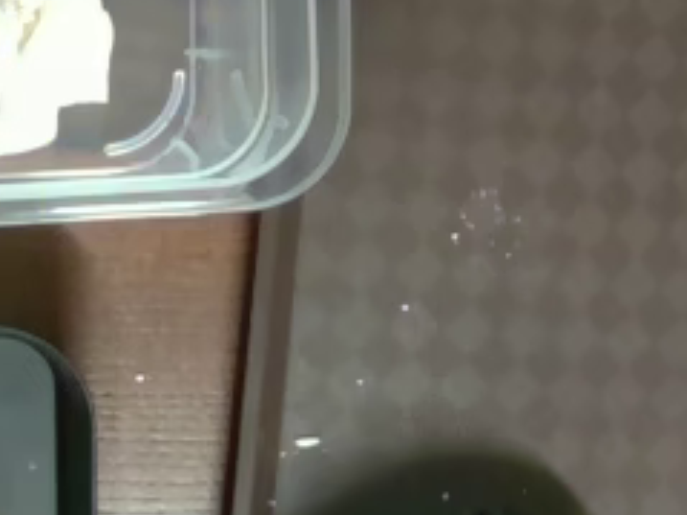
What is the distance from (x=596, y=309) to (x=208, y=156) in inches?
5.21

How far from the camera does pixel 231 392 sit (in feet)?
0.914

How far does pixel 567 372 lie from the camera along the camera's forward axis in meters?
0.307

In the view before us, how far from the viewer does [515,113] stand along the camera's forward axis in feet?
0.970

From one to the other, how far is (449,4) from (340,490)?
151 mm

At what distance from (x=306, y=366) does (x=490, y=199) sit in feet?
0.250

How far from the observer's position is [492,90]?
29.3cm

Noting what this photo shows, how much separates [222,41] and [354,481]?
0.452ft

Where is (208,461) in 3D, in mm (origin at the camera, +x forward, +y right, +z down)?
(278, -41, 61)

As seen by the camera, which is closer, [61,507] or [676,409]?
[61,507]

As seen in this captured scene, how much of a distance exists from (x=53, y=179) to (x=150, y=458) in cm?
8.7

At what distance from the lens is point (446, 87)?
0.948ft

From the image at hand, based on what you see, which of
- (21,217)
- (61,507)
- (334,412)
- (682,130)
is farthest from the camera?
(682,130)

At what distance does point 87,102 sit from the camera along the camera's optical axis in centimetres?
24.0

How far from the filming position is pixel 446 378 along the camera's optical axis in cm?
29.6

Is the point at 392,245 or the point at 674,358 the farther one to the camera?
the point at 674,358

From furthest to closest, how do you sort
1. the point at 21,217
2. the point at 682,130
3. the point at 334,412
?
the point at 682,130
the point at 334,412
the point at 21,217

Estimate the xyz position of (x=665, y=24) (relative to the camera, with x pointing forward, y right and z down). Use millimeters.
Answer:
(308, 100, -74)

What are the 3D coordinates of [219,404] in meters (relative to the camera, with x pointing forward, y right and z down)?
(0.278, -0.038, 0.044)

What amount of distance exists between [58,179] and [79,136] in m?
0.014

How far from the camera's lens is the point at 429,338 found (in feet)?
0.961

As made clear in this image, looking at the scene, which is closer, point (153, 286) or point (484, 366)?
point (153, 286)

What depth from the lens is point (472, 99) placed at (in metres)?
0.291
